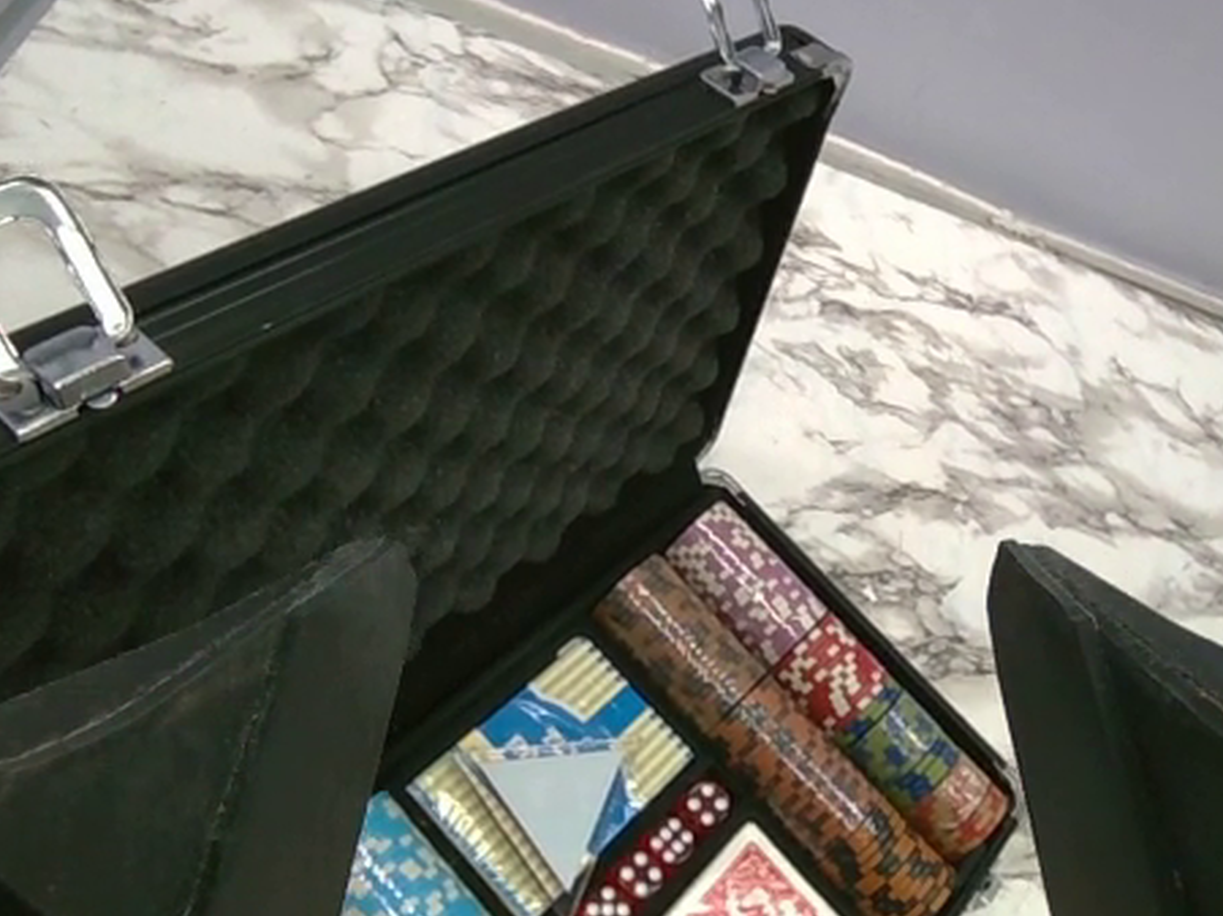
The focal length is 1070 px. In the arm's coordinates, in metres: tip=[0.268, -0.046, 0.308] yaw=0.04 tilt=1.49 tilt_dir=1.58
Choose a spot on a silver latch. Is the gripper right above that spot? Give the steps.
Silver latch: pixel (80, 368)
Where the gripper would land: (420, 911)
Gap right in the image ≈ -0.096 m
Gap up in the image ≈ 0.044 m
Image right, in the arm's axes = (cos(yaw), sin(yaw)) = (cos(0.04), sin(0.04)) = (0.999, 0.040)
Image up, in the arm's axes = (-sin(yaw), cos(yaw)) = (-0.040, 0.999)
Move = gap right × image right + gap up × image up = -0.096 × (0.999, 0.040) + 0.044 × (-0.040, 0.999) = (-0.098, 0.040) m
Goal = tip + move = (0.268, -0.046) + (-0.098, 0.040) = (0.170, -0.006) m
Length of the move = √((-0.098)² + 0.040²) = 0.106 m
Lined up (within 0.02 m)? 0.106 ≥ 0.02, so no
